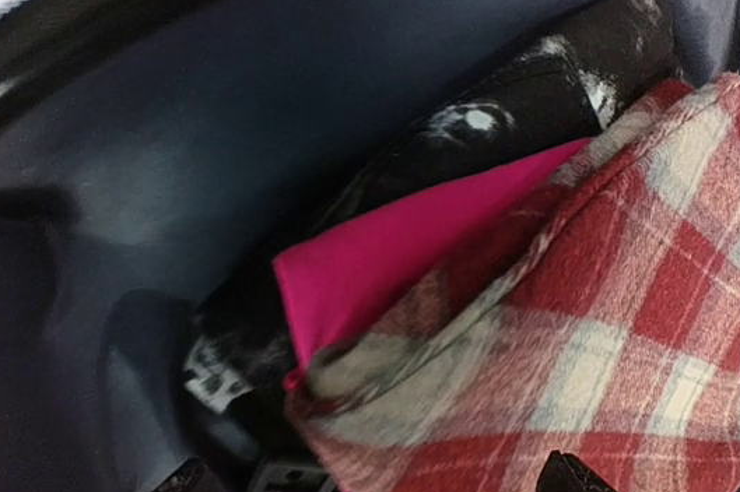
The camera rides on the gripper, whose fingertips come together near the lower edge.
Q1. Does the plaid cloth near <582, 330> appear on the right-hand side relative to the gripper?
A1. Yes

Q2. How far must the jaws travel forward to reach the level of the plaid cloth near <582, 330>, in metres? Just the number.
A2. 0.058

